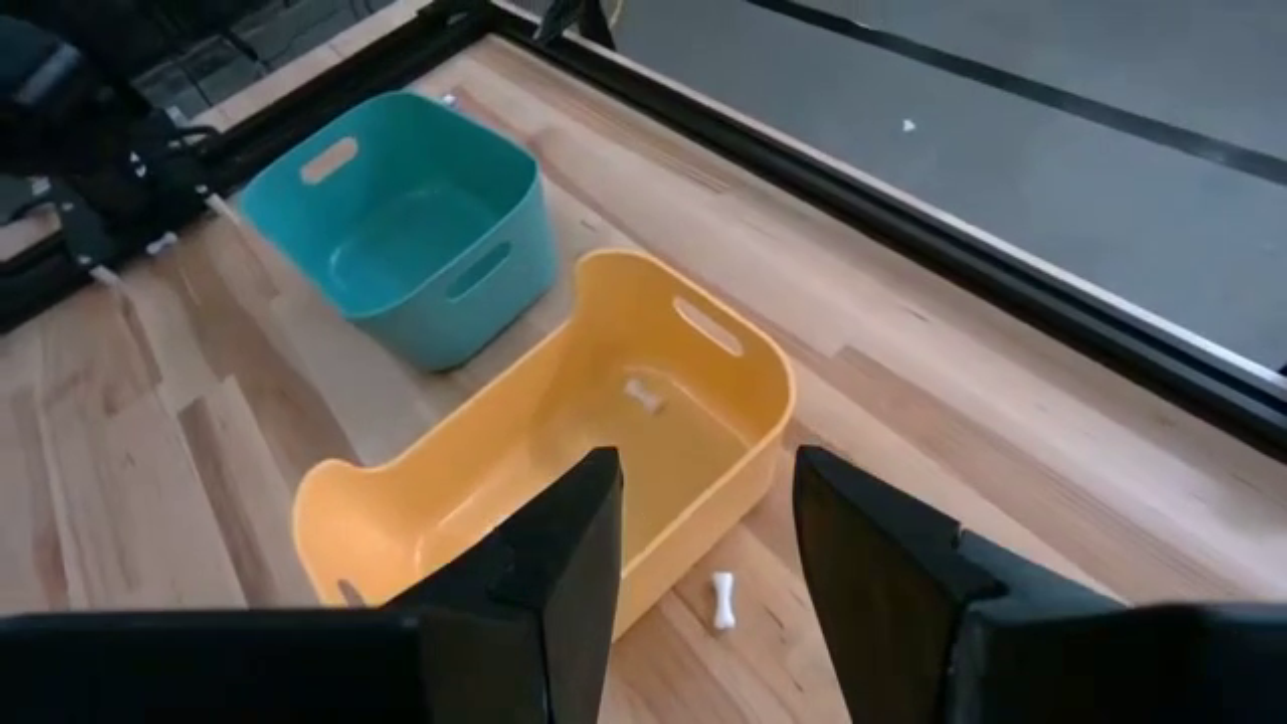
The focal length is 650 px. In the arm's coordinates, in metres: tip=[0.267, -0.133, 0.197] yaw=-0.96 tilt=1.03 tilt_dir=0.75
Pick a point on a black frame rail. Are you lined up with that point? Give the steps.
Black frame rail: pixel (1235, 399)
Where the gripper would land, going straight down: (795, 699)
Offset right in the picture ≈ 0.209 m
Offset up in the picture ≈ 0.110 m
Picture right, in the arm's axes = (cos(yaw), sin(yaw)) = (cos(-0.96), sin(-0.96)) = (0.574, -0.819)
Picture up, in the arm's axes = (-sin(yaw), cos(yaw)) = (0.819, 0.574)
Move = offset right × picture right + offset up × picture up = 0.209 × (0.574, -0.819) + 0.110 × (0.819, 0.574) = (0.210, -0.108) m
New position = tip + move = (0.267, -0.133) + (0.210, -0.108) = (0.477, -0.241) m
Distance to move = √(0.210² + (-0.108)²) = 0.236 m
Lined up (within 0.02 m)? 0.236 ≥ 0.02, so no
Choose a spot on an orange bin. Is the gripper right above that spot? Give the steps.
Orange bin: pixel (654, 381)
Where the gripper would land, going straight down: (795, 699)
Offset right in the picture ≈ -0.058 m
Offset up in the picture ≈ 0.164 m
Picture right, in the arm's axes = (cos(yaw), sin(yaw)) = (cos(-0.96), sin(-0.96)) = (0.574, -0.819)
Picture up, in the arm's axes = (-sin(yaw), cos(yaw)) = (0.819, 0.574)
Move = offset right × picture right + offset up × picture up = -0.058 × (0.574, -0.819) + 0.164 × (0.819, 0.574) = (0.101, 0.142) m
New position = tip + move = (0.267, -0.133) + (0.101, 0.142) = (0.368, 0.009) m
Distance to move = √(0.101² + 0.142²) = 0.174 m
Lined up (within 0.02 m)? 0.174 ≥ 0.02, so no
